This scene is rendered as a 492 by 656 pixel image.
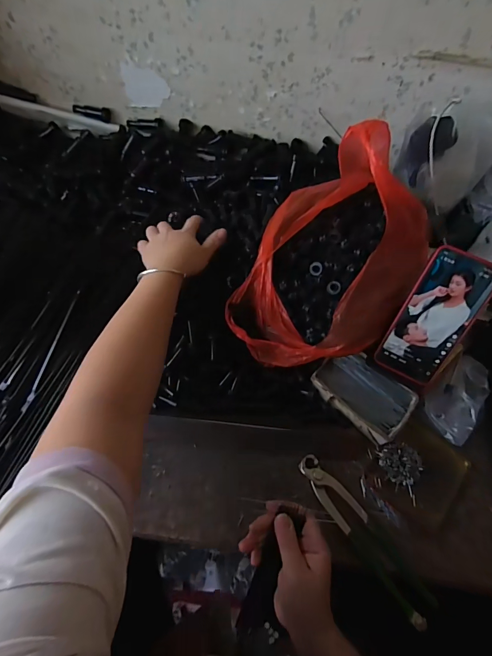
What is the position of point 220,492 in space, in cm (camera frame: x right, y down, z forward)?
(-3.2, 20.1, 42.8)

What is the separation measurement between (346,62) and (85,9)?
407 mm

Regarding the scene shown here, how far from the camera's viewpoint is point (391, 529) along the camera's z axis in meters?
0.420

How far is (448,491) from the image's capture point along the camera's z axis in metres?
0.448

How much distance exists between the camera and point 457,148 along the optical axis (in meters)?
0.535

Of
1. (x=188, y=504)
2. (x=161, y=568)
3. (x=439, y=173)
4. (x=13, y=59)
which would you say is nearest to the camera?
(x=188, y=504)

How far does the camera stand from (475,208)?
595mm

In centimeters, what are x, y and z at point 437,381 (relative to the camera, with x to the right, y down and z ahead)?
(27.0, 7.5, 49.2)

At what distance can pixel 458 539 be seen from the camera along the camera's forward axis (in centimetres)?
42.3

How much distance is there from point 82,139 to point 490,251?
29.56 inches

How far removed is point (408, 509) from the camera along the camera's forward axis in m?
0.432

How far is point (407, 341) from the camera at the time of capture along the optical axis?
444 millimetres

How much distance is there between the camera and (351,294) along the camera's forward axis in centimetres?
44.5

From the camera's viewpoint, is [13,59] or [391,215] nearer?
[391,215]

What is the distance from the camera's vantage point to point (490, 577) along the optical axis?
0.404 meters

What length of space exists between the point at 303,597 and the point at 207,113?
2.385ft

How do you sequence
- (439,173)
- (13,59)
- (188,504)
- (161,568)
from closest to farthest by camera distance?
(188,504) < (439,173) < (13,59) < (161,568)

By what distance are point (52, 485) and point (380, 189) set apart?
43.0 cm

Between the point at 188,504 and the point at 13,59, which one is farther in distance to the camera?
the point at 13,59

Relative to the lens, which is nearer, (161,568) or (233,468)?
(233,468)

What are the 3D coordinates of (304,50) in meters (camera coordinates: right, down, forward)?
(0.091, -0.429, 0.542)

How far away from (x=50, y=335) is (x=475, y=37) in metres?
0.725

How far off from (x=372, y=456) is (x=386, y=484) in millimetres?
36
